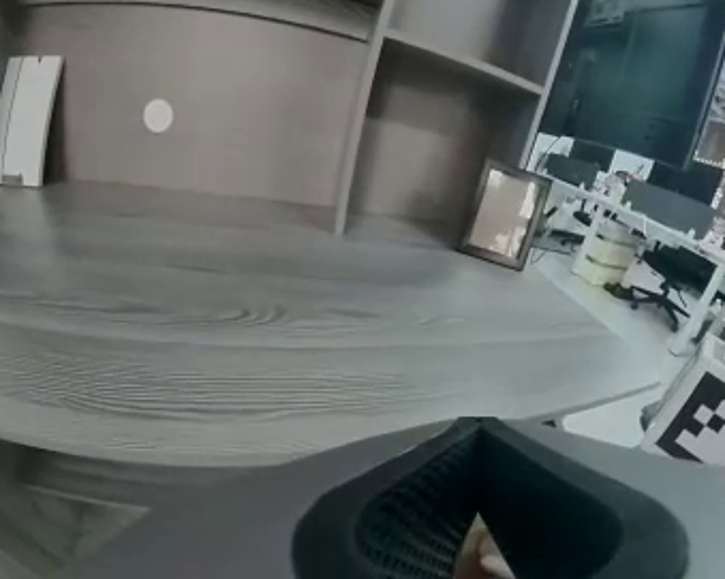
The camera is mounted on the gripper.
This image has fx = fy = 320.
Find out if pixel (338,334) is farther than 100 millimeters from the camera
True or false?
True.

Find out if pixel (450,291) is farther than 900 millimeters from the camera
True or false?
False.

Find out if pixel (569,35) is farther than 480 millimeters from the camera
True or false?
True.

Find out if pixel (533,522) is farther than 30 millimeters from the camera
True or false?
True.

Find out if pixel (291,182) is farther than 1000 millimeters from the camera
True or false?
False.

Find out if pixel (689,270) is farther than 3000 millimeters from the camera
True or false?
False.

